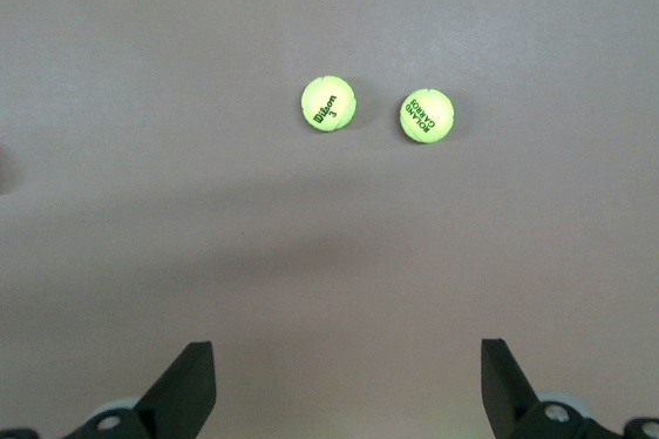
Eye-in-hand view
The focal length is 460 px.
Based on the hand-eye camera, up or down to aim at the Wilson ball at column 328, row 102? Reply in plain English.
The gripper, to aim squarely at the Wilson ball at column 328, row 102, must move in the image up.
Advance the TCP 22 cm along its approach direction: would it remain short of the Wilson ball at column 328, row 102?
yes
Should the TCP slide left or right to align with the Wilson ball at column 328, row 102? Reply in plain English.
Relative to the gripper, the Wilson ball at column 328, row 102 is on the left.
